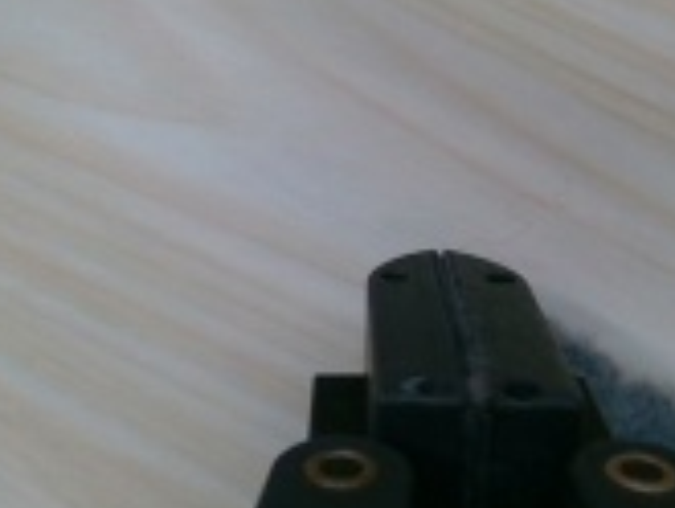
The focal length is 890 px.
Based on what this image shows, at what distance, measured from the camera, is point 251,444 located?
11.7 centimetres

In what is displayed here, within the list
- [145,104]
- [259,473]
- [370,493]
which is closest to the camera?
[370,493]

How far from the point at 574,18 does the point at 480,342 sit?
0.075 meters

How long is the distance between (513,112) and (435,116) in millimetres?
12

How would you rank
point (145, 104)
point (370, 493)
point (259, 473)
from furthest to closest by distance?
1. point (145, 104)
2. point (259, 473)
3. point (370, 493)

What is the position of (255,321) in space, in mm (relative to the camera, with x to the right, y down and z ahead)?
(-11, 9, 123)

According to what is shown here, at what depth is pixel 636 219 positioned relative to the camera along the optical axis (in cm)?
12.6

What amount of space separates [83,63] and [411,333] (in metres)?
0.082

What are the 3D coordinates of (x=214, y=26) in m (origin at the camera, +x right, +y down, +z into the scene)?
(-0.019, -0.036, 0.142)

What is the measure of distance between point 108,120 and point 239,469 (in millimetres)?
57

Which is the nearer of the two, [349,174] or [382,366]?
[382,366]

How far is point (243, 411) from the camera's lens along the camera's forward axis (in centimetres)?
11.9

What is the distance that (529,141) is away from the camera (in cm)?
13.1

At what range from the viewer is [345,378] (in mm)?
91

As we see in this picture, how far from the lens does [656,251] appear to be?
4.86 inches

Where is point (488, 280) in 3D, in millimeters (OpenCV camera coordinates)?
(17, 3, 97)

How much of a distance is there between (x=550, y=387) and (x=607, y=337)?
0.047 metres

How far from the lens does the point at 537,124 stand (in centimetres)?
13.2

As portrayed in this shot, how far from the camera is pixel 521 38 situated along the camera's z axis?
0.452ft

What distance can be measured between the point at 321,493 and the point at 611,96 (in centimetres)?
8.8

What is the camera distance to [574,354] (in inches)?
4.68

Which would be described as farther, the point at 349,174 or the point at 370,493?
the point at 349,174

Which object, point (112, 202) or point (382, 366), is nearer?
point (382, 366)
